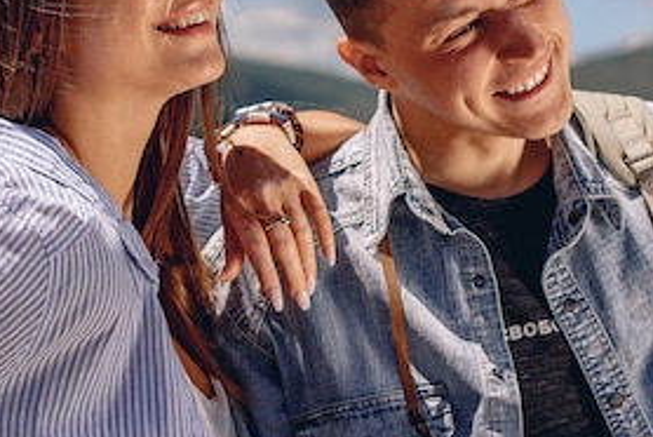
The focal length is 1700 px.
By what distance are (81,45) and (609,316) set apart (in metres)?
1.03

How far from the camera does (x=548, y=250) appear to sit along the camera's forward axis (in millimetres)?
2976

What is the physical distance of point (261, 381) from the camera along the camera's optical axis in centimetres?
296

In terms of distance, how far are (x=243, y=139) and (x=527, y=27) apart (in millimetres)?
589

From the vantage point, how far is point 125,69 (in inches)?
104

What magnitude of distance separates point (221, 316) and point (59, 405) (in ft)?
1.88

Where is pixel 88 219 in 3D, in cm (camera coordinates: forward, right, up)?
(244, -34, 0)

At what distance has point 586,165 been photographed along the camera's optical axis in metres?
3.00

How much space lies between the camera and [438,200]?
302 cm

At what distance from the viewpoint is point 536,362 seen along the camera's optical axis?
2.95 m

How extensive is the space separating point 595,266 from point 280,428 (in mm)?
611

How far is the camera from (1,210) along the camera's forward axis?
2.37 m

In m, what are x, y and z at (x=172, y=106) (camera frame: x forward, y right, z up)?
(2.86, -0.26, 0.19)

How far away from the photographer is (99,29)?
8.50ft

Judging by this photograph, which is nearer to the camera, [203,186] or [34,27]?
[34,27]

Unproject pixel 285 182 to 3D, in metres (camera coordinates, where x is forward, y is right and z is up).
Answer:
(2.93, -0.07, 0.06)

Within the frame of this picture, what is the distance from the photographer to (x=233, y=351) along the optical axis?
2.97m

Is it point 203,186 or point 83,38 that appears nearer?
point 83,38

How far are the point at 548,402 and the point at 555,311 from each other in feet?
0.52

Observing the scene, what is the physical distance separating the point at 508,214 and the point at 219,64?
25.5 inches

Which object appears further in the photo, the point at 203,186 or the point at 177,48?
the point at 203,186
